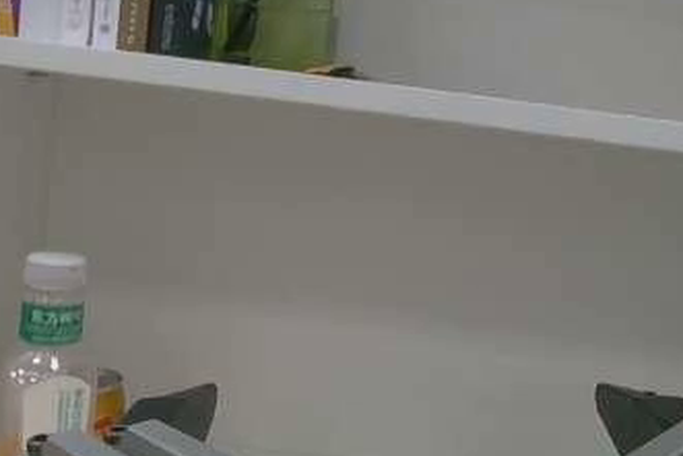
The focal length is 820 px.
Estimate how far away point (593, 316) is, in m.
0.761
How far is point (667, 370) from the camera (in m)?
0.765
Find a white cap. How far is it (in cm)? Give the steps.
Position in the image: (48, 273)
Edge pixels: (25, 271), (85, 271)
Span in pixels = 85 - 25 = 60 px
Physical span ≈ 3.8 cm
Distance = focal length · physical span / span in pixels = 820 · 3.8 / 60 = 51.9 cm
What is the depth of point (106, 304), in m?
0.770
